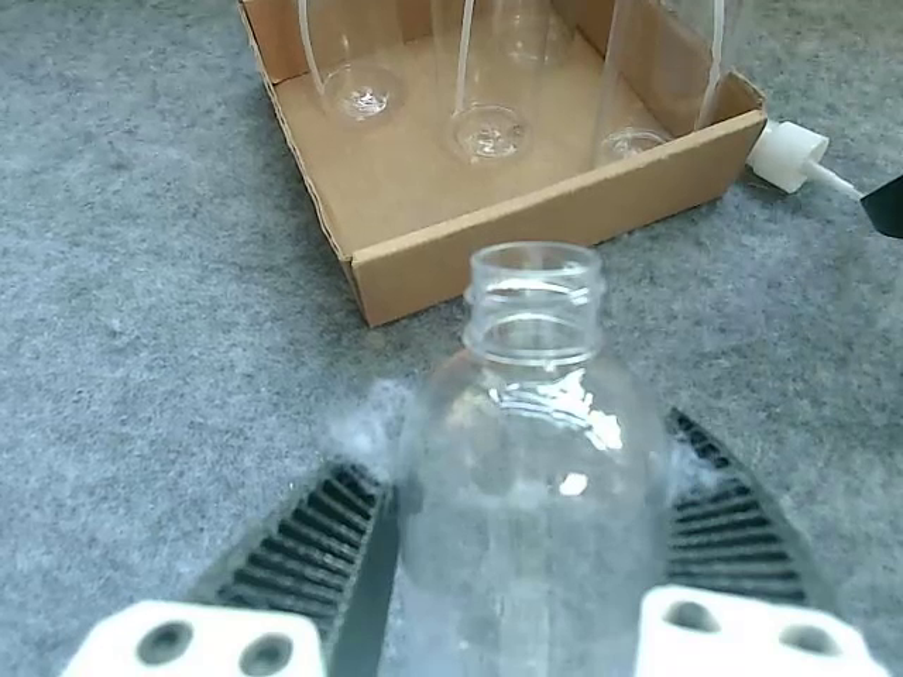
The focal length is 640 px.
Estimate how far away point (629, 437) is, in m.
0.103
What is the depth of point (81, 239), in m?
0.255
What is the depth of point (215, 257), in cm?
24.8
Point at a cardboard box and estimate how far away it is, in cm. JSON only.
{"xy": [405, 212], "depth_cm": 25.3}
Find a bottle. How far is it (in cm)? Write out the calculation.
Pixel: (531, 494)
Opposite edges: (401, 458), (665, 461)
Apparent span = √((665 − 401)² + (461 − 458)²) = 264 px
Real span ≈ 4.4 cm
Distance = focal length × real span ÷ apparent span = 640 × 4.4 ÷ 264 = 10.7 cm
